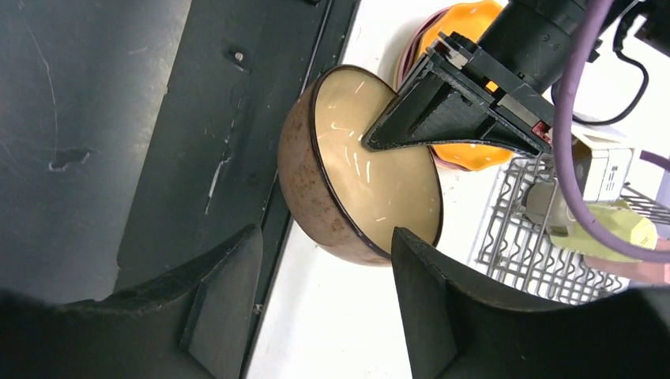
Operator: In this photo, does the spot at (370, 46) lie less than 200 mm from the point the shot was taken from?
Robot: No
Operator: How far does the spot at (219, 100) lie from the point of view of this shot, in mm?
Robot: Approx. 359 mm
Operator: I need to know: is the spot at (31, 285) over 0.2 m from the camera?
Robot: Yes
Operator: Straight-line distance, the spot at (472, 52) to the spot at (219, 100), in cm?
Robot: Approx. 25.4 cm
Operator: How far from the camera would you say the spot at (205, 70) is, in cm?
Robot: Approx. 35.0 cm
